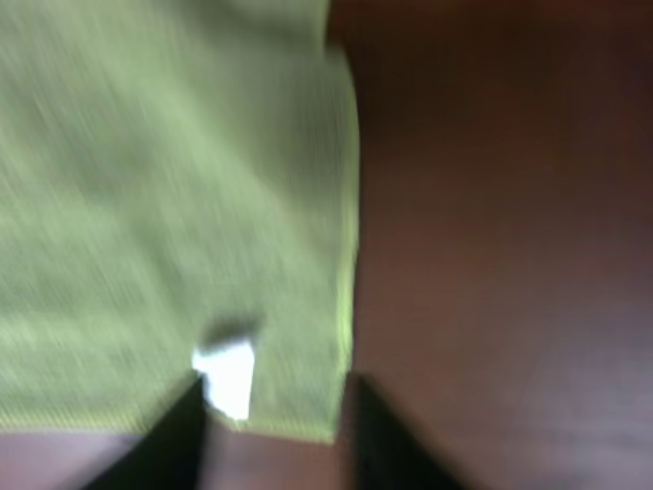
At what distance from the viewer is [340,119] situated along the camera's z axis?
5.93 inches

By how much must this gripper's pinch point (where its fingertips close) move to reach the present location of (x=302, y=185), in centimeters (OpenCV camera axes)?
(0.2, -5.5, 5.7)

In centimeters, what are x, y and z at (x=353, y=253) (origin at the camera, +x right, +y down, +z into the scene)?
(0.9, 0.3, 16.8)

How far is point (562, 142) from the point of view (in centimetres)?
17.3

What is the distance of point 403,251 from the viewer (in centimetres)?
17.2

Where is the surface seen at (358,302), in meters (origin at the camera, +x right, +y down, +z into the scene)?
(0.012, 0.022, 0.174)

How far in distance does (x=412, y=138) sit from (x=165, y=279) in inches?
4.00

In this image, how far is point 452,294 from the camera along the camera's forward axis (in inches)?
7.11

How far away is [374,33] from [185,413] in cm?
13.2

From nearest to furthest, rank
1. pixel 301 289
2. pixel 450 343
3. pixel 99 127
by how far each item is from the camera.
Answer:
pixel 99 127, pixel 301 289, pixel 450 343

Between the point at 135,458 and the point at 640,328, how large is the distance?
0.699 ft

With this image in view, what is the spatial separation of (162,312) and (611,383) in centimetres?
19.3

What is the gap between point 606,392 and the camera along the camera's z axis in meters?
0.21

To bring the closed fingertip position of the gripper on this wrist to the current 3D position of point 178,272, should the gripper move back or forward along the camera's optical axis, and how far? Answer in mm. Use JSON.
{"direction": "forward", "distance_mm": 57}

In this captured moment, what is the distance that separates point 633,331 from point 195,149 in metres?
0.20

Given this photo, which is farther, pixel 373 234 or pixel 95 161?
pixel 373 234

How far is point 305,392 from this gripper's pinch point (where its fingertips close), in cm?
8.7

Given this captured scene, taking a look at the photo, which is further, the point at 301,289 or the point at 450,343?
the point at 450,343

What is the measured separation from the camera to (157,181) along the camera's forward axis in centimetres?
14.3

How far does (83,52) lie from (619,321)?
229 millimetres

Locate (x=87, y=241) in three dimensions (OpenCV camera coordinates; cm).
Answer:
(-8.2, -0.1, 14.3)

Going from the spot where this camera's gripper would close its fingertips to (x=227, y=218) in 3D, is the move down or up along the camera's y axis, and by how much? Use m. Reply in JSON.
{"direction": "up", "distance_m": 0.044}

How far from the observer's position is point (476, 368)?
0.19m

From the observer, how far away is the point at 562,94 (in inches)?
6.63

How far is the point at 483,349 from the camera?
190 millimetres

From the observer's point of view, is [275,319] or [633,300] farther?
[633,300]

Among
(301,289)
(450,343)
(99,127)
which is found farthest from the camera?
(450,343)
